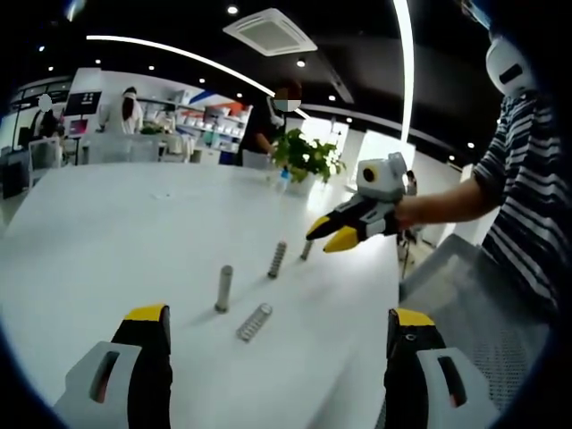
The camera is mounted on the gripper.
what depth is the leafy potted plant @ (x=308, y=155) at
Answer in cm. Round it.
89 cm.
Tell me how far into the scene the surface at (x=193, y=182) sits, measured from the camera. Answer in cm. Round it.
65 cm.
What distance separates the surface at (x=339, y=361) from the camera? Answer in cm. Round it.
15 cm.
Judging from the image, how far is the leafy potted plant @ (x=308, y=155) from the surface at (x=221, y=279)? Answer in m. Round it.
0.83 m.
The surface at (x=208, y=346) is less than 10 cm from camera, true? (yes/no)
No.
